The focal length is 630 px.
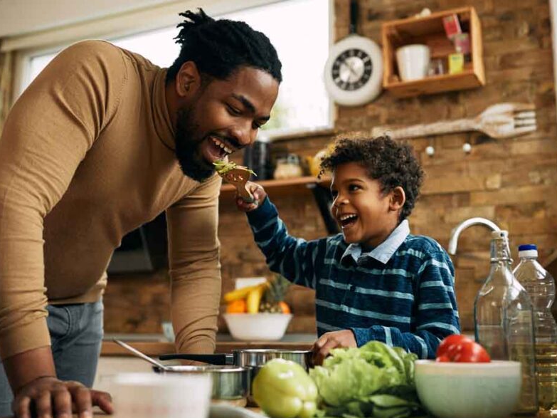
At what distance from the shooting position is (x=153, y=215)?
5.14 feet

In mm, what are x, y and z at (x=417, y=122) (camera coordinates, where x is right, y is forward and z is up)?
(676, 3071, 420)

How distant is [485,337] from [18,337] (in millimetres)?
711

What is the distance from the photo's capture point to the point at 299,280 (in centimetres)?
193

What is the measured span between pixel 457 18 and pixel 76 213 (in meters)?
2.10

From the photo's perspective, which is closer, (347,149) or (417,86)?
(347,149)

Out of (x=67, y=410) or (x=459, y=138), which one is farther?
(x=459, y=138)

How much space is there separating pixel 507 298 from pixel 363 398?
0.32 m

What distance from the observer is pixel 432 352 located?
1351 mm

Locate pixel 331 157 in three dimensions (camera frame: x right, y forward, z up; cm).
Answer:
(16, 186, 15)

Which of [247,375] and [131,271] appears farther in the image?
[131,271]

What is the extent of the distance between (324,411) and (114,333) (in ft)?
9.66

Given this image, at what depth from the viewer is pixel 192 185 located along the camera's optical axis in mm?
1593

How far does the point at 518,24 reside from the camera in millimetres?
2913

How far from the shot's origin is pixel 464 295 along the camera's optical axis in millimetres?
2869

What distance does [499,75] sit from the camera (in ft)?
9.56

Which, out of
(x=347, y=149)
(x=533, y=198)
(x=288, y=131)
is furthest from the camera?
(x=288, y=131)

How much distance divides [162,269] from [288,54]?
1.41 meters

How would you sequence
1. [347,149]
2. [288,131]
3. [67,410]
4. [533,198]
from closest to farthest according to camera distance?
[67,410]
[347,149]
[533,198]
[288,131]

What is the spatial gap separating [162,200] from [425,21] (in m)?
1.89

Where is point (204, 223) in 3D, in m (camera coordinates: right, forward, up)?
(-0.19, 1.65, -0.04)

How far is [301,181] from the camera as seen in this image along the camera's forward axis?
3.07 m

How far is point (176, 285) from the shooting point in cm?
161
